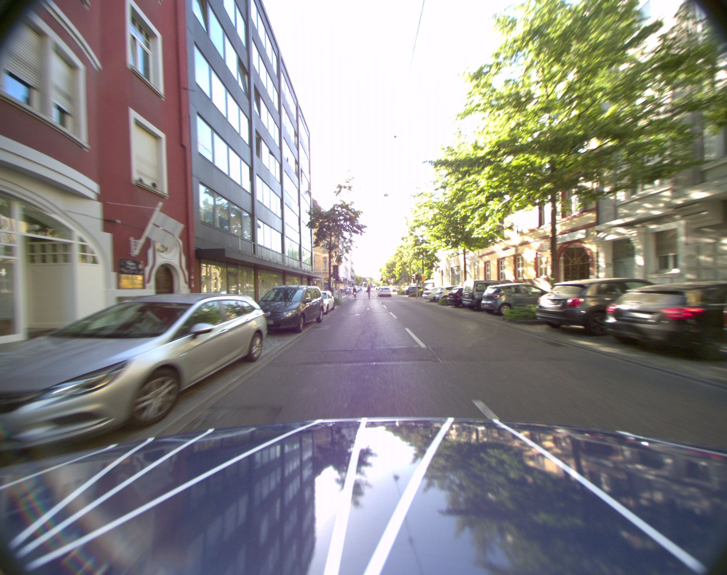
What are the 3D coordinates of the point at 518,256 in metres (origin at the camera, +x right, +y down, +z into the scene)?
(12.61, -2.75, 20.96)

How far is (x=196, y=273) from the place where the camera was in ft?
36.2

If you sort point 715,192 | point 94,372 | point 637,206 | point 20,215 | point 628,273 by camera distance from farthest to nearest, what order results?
point 628,273 → point 637,206 → point 715,192 → point 20,215 → point 94,372

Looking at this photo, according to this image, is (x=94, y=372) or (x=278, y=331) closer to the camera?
(x=94, y=372)

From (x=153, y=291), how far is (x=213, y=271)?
347 centimetres

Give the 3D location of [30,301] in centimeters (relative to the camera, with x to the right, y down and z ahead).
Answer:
(-834, 27, 637)

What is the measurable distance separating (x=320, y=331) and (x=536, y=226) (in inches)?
696

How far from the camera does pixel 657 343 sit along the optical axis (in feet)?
16.8

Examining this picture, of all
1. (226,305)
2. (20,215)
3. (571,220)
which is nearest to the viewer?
(226,305)

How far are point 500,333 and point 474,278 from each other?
2283 centimetres

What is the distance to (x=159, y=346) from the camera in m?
3.22

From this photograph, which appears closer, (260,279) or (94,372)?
(94,372)

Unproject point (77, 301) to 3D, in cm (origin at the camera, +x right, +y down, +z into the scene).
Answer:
(-728, 29, 648)

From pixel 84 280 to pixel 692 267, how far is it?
19987 mm

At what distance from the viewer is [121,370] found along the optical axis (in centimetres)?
274

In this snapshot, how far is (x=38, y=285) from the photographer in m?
6.37

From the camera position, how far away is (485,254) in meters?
26.8

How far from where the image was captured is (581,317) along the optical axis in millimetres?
7040

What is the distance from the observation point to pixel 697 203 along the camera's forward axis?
884 cm

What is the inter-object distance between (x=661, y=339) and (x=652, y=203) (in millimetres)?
10198

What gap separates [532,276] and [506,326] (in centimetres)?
1144

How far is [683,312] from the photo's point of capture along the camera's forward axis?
16.2 ft

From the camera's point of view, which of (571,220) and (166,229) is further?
(571,220)
